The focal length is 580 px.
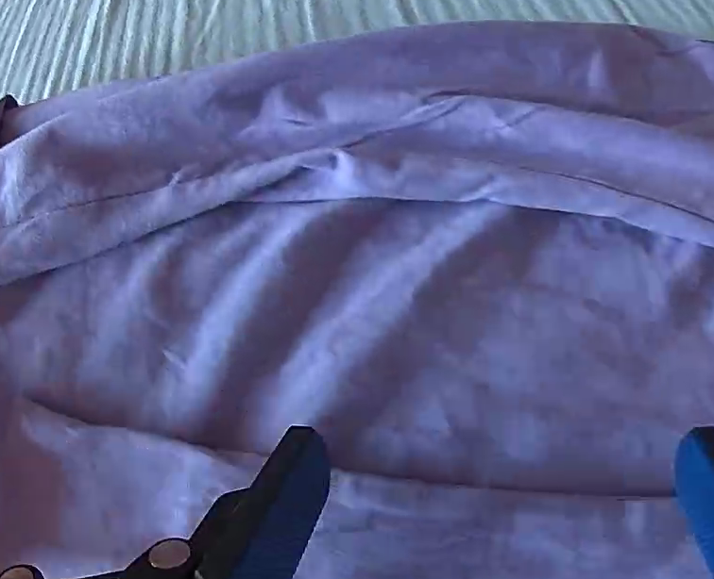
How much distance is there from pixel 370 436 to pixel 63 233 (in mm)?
121

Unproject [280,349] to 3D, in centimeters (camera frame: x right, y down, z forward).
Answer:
(-2.1, 1.6, 15.9)

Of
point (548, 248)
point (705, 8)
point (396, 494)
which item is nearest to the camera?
point (396, 494)

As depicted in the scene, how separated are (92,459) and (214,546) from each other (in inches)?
3.70

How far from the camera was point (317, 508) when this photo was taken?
4.36 inches

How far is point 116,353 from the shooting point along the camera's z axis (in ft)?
0.551

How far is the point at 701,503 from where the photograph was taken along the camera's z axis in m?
0.088

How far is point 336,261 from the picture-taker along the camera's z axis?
0.167 m

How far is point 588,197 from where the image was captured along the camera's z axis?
157 millimetres

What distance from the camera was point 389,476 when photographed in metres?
0.141

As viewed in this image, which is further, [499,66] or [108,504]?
[499,66]

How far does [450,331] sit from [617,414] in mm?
49

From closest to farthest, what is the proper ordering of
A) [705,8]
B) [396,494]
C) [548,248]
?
[396,494]
[548,248]
[705,8]

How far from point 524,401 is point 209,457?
84 millimetres

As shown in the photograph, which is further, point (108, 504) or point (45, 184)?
point (45, 184)

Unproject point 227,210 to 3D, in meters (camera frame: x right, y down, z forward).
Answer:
(-0.042, -0.024, 0.181)

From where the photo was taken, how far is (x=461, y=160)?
0.164m

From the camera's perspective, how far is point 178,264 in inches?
6.94

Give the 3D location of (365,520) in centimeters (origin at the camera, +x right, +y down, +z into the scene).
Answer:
(0.0, 5.7, 13.7)

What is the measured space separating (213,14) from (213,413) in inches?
6.88

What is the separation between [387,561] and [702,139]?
153mm

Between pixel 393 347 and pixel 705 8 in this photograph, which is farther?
pixel 705 8

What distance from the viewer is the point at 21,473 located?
153mm
